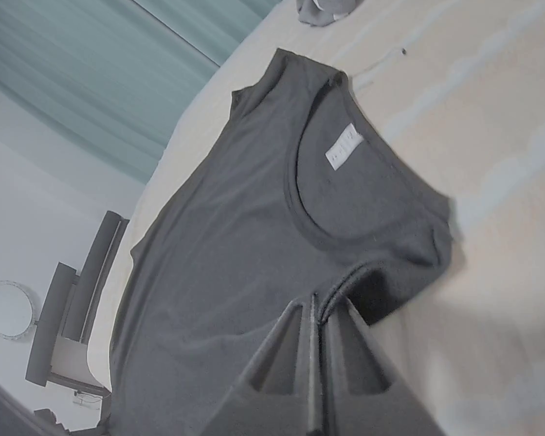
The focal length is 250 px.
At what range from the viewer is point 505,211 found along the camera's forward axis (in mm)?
78

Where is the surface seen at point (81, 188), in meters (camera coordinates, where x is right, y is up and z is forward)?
(-1.867, 0.204, 2.170)

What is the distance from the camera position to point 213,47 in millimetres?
1386

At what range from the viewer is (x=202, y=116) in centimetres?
76.2

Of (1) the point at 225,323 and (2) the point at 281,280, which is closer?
(2) the point at 281,280

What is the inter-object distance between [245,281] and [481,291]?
161 millimetres

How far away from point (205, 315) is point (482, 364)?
0.701 feet

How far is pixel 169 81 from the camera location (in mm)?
1614

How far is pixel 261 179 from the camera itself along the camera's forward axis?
0.253 m

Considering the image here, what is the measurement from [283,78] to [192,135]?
499mm

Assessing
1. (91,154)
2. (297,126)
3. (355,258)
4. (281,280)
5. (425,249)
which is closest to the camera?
(425,249)

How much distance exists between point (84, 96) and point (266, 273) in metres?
2.447

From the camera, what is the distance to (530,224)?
6.8cm

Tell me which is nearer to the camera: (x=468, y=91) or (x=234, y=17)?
(x=468, y=91)

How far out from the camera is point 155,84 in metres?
1.643

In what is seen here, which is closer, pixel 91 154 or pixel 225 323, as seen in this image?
pixel 225 323

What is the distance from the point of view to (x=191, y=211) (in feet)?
1.267

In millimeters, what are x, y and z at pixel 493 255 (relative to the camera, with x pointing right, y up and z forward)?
(86, -19, 78)

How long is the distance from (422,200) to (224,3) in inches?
65.02

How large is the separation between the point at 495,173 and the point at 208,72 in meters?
1.831

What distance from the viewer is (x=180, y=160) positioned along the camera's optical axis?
2.256 ft

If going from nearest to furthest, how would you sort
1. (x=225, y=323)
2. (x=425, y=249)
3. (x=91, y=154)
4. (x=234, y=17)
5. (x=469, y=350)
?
(x=469, y=350), (x=425, y=249), (x=225, y=323), (x=234, y=17), (x=91, y=154)

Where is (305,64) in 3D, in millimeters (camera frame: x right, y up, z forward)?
(36, 186, 270)
